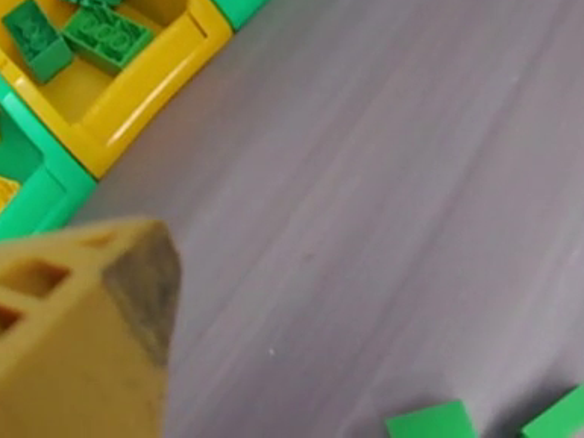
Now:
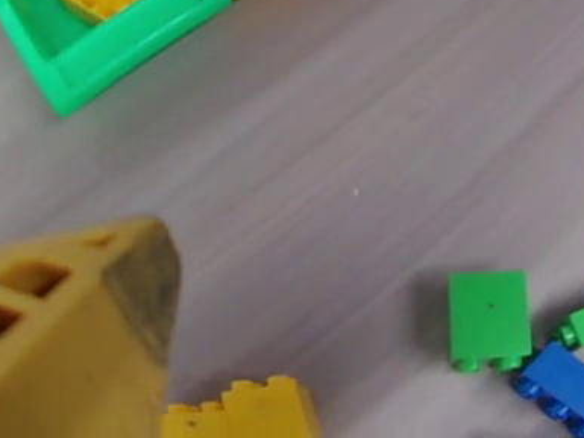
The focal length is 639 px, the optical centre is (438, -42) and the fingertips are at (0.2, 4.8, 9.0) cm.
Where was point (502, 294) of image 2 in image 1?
[445, 428]
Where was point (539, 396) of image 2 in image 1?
out of view
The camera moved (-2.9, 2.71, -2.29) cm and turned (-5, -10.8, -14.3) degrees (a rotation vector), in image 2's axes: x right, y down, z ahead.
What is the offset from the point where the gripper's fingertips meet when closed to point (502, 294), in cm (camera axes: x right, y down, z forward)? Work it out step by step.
In image 1: (445, 428)
Lens distortion: too large to triangulate
Estimated depth ≈ 23.1 cm
Right of the camera ≈ 2.6 cm
Down from the camera ≈ 13.8 cm
Offset = (right, down, depth) - fingertips = (2.6, 13.8, 23.1) - (0.2, 4.8, 9.0) = (2.4, 9.0, 14.1) cm
Is that point where the fingertips would close? no
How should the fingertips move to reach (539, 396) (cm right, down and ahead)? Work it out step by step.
In image 1: out of view, so can't triangulate
Estimated depth ≈ 20.7 cm
Right of the camera ≈ 4.1 cm
Down from the camera ≈ 17.8 cm
Offset = (right, down, depth) - fingertips = (4.1, 17.8, 20.7) - (0.2, 4.8, 9.0) = (3.9, 13.0, 11.7) cm
Is that point where the fingertips would close? no
